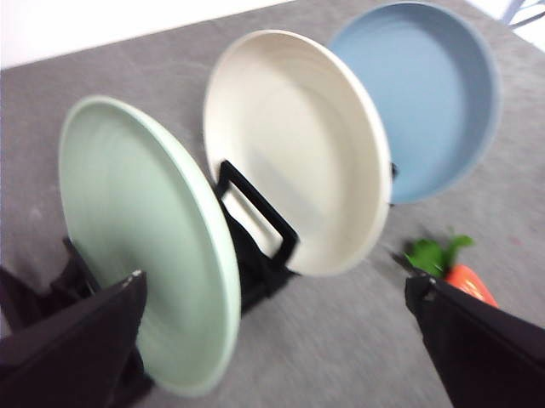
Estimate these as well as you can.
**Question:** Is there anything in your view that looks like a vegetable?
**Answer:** Yes, there is something that looks like a carrot.

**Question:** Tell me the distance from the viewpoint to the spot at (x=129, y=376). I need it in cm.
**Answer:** 29.9 cm

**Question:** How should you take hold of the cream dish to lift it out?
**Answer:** Pinch its exposed rim with one finger on each face, then lift it gently clear of the black support without knocking the neighbouring dishes.

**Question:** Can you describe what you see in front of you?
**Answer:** Three round dishes in pale green, cream and blue stand tilted on a grey surface, with black rack-like supports visible among them. To the right lies an orange item with a green leafy top that looks like a toy carrot. Dark gripper fingers show at the lower edges of the view.

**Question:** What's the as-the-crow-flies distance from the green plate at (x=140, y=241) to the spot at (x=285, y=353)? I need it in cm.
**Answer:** 16.4 cm

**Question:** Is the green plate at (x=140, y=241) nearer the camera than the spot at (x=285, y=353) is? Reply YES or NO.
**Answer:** YES

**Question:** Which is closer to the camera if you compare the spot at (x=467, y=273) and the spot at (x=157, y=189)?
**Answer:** the spot at (x=157, y=189)

